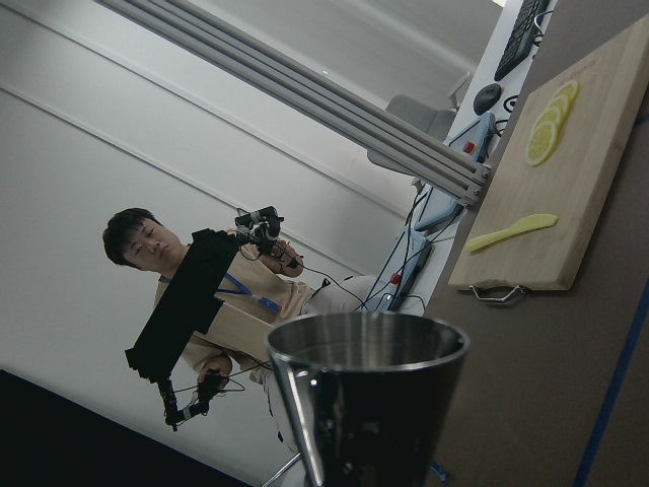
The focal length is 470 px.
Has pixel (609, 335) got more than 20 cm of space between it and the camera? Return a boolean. True
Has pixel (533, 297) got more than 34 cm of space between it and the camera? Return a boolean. True
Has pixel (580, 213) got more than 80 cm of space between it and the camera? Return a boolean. False
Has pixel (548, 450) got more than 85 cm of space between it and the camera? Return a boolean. False
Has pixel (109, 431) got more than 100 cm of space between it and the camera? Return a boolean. True
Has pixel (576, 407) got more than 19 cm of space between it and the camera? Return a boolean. True
